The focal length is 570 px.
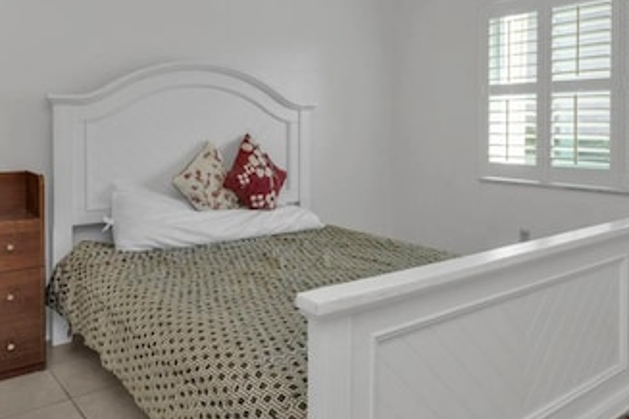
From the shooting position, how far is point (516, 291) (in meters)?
1.76

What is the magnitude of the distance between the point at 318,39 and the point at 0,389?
2.90 meters

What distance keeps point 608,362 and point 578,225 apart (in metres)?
1.53

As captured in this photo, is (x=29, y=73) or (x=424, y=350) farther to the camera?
(x=29, y=73)

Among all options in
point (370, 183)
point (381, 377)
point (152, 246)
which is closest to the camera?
point (381, 377)

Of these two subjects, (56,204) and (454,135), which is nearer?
(56,204)

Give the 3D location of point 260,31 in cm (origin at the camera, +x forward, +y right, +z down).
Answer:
(379, -37, -123)

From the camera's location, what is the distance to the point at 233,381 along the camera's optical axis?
163 cm

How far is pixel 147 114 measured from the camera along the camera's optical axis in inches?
128

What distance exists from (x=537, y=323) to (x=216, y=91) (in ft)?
7.87

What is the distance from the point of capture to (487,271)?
1604 mm

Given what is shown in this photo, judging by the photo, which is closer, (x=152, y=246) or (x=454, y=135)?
(x=152, y=246)

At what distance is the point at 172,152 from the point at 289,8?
4.56 feet

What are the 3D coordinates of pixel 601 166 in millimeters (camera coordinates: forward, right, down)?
(3381, 1711, -267)

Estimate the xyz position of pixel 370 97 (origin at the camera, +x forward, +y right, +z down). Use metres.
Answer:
(4.51, 0.45, -0.92)

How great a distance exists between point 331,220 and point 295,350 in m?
2.70

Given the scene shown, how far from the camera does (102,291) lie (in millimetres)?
2508

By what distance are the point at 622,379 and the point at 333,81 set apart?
9.08 ft

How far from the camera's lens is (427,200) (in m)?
4.44

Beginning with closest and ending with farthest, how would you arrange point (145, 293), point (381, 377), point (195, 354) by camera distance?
point (381, 377) < point (195, 354) < point (145, 293)

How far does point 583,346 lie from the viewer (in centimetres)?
208

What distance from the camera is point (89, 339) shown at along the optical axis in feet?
8.49

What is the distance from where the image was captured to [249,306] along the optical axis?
2097mm
